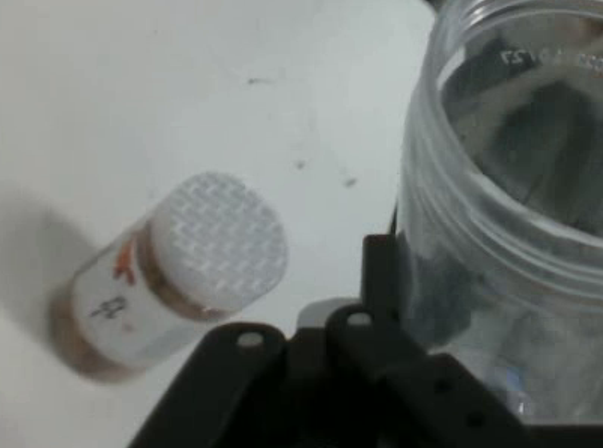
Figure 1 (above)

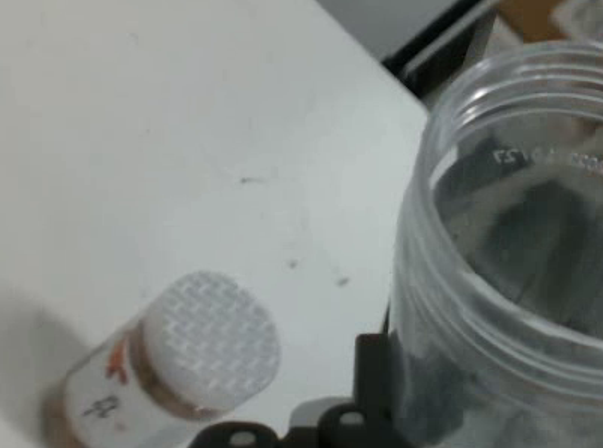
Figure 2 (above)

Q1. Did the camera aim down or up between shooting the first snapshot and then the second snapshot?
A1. up

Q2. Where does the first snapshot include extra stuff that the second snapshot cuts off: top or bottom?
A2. bottom

